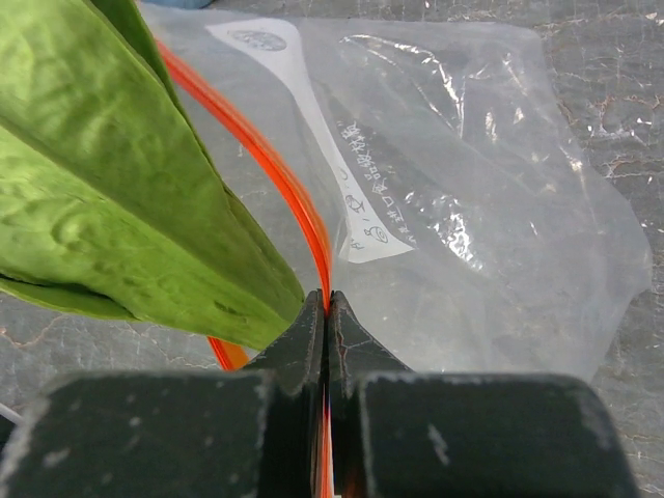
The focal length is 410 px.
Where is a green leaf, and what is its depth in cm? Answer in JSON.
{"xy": [122, 225], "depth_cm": 10.4}
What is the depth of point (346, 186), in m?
0.34
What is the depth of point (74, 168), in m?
0.09
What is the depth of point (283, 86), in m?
0.36
